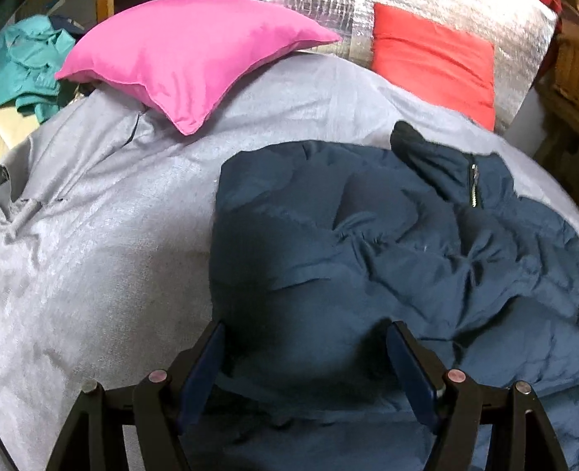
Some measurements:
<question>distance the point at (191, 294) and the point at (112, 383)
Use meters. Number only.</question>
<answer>0.089</answer>
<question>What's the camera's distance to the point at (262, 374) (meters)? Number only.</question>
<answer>0.106</answer>
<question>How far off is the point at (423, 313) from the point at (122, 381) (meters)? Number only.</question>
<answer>0.189</answer>
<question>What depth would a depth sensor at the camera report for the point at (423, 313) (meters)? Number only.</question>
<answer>0.117</answer>
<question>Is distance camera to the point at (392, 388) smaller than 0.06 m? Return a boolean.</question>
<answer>False</answer>
